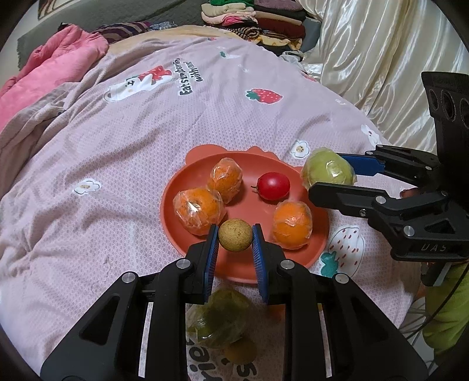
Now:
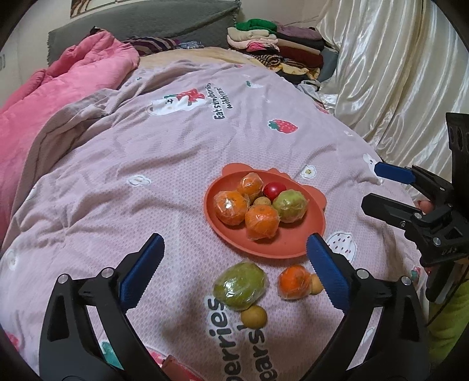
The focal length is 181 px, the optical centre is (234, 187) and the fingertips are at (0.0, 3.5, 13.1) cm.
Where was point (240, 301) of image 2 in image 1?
[217, 342]
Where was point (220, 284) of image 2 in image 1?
[190, 324]
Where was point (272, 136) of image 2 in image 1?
[251, 108]
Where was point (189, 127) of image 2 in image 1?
[148, 109]
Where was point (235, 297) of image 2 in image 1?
[210, 339]
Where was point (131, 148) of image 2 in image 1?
[83, 146]
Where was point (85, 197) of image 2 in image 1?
[35, 216]
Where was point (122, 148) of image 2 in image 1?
[74, 147]
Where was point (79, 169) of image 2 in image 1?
[33, 181]
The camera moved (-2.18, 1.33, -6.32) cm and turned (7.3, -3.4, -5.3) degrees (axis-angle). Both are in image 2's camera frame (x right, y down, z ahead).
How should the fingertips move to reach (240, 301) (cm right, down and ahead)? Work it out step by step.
Match in image 1: (217, 342)
Lens distortion: too large to triangulate
Depth by eye ≈ 13.8 cm
Right of the camera ≈ 0.6 cm
Down from the camera ≈ 10.2 cm
From the fingertips = (right, down, depth) − fingertips = (0.6, 10.2, 13.8) − (0.0, 3.5, 13.1) = (0.6, 6.7, 0.7) cm
Between the fingers? no
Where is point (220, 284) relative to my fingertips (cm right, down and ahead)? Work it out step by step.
Match in image 1: (190, 324)
Lens distortion: too large to triangulate
Depth by eye ≈ 14.7 cm
Right of the camera ≈ -1.2 cm
Down from the camera ≈ 8.8 cm
From the fingertips = (right, down, depth) − fingertips = (-1.2, 8.8, 14.7) − (0.0, 3.5, 13.1) = (-1.2, 5.3, 1.6) cm
Between the fingers? no
